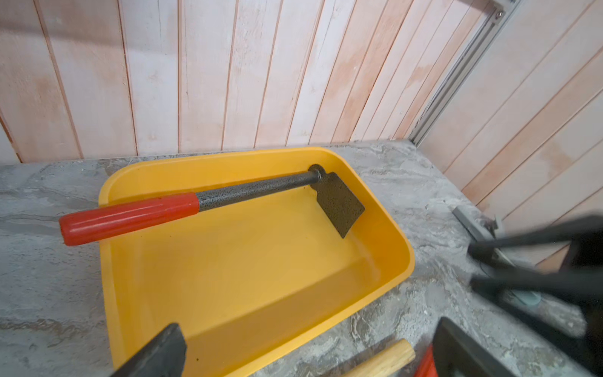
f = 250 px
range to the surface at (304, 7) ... 15.8 inches
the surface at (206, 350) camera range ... 10.4 inches
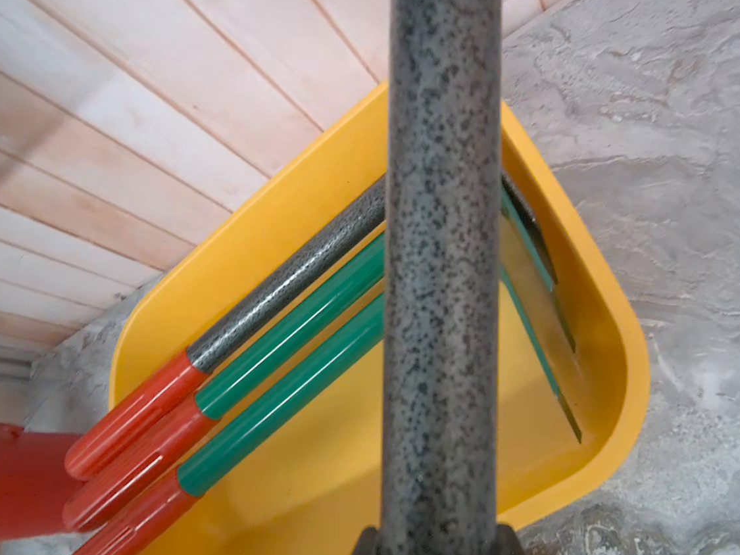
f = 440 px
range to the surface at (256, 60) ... 15.1 inches
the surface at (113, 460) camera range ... 12.5 inches
